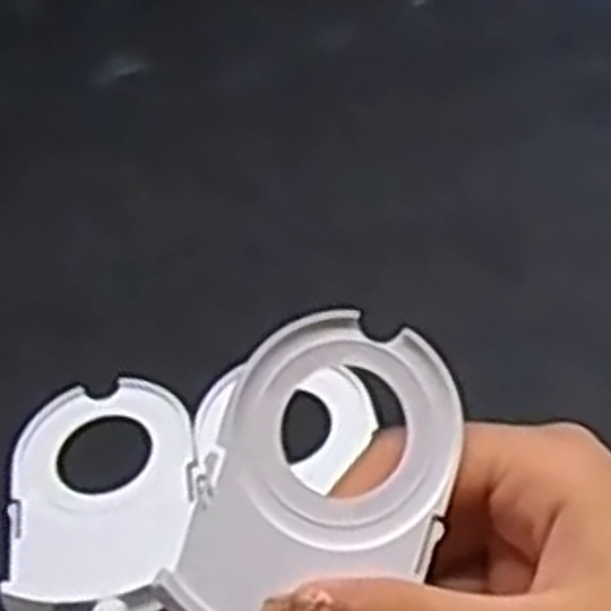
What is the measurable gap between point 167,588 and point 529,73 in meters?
0.271

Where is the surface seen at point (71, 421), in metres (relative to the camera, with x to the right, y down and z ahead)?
(-0.073, 0.036, 0.411)

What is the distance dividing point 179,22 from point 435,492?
0.285 metres

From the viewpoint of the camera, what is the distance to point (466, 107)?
18.50 inches

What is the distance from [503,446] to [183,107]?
0.773 feet

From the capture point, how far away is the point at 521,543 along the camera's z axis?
29.8 cm

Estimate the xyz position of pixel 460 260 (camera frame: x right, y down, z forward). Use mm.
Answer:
(52, -15, 426)

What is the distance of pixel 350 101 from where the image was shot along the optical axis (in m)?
0.477

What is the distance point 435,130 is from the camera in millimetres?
462

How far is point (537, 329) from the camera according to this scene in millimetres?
408

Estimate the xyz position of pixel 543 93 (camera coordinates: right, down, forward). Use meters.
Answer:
(0.088, -0.079, 0.471)

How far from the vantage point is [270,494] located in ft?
0.948

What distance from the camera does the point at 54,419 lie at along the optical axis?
0.408 metres

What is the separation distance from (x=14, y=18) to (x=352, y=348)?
30.7 cm

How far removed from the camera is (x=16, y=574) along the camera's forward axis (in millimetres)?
375

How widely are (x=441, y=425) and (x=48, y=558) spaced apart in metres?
0.142

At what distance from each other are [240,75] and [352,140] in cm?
6.3

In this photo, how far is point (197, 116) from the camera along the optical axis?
0.480 metres
